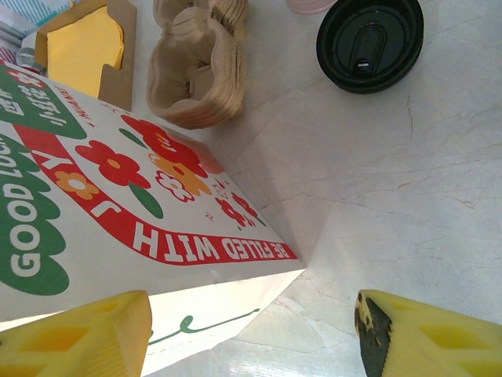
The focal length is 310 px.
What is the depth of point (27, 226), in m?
0.106
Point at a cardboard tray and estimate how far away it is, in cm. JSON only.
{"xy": [115, 88], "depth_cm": 47.0}
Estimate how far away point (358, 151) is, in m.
0.303
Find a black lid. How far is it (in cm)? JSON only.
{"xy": [370, 39], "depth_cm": 28.7}
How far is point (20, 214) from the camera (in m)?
0.106
